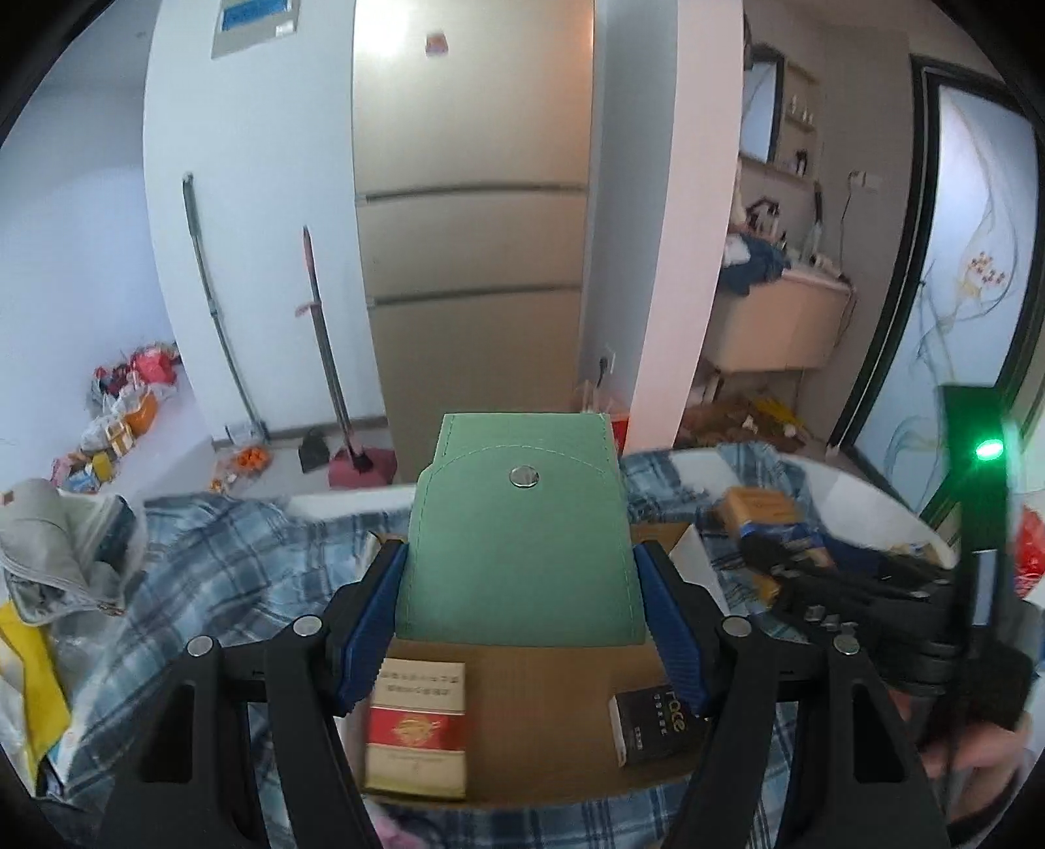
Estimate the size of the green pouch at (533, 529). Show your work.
Actual span ≈ 6.7 cm
Opposite edges: (409, 529), (628, 529)
Span in pixels = 628 - 409 = 219 px
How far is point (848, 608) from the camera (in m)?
0.096
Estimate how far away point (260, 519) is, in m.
0.307
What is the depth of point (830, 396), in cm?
158.5
